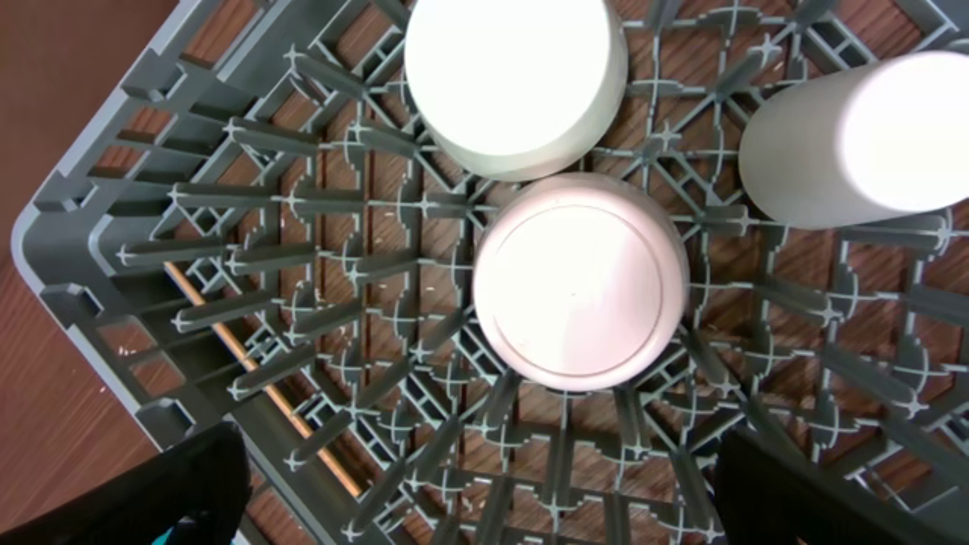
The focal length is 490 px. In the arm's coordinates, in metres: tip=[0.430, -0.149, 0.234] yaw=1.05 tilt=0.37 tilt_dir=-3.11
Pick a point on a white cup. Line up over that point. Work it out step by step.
White cup: at (517, 62)
Spot straight below the gripper: (540, 308)
Gap right in the picture ~ -0.014 m
Gap up in the picture ~ 0.114 m
Picture right, in the arm's axes = (cos(yaw), sin(yaw)) = (cos(1.05), sin(1.05)) = (0.498, 0.867)
Picture up, in the arm's axes = (-sin(yaw), cos(yaw)) = (-0.867, 0.498)
Move = gap right * picture right + gap up * picture up = -0.014 * (0.498, 0.867) + 0.114 * (-0.867, 0.498) = (-0.106, 0.045) m
Target = tip + move = (0.430, -0.149) + (-0.106, 0.045) = (0.324, -0.104) m
Length of the move = sqrt((-0.106)**2 + 0.045**2) = 0.115 m
Already lined up (within 0.02 m)? 0.115 >= 0.02, so no
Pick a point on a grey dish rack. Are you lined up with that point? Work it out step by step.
Grey dish rack: at (335, 289)
Spot straight below the gripper: (540, 308)
Gap right in the picture ~ -0.158 m
Gap up in the picture ~ -0.012 m, after correcting for the viewing angle (in raw pixels, the point is above the landing spot)
Picture right, in the arm's axes = (cos(yaw), sin(yaw)) = (cos(1.05), sin(1.05)) = (0.498, 0.867)
Picture up, in the arm's axes = (-sin(yaw), cos(yaw)) = (-0.867, 0.498)
Move = gap right * picture right + gap up * picture up = -0.158 * (0.498, 0.867) + (-0.012) * (-0.867, 0.498) = (-0.068, -0.143) m
Target = tip + move = (0.430, -0.149) + (-0.068, -0.143) = (0.362, -0.292) m
Length of the move = sqrt((-0.068)**2 + (-0.143)**2) = 0.158 m
Lined up (within 0.02 m)? 0.158 >= 0.02, so no
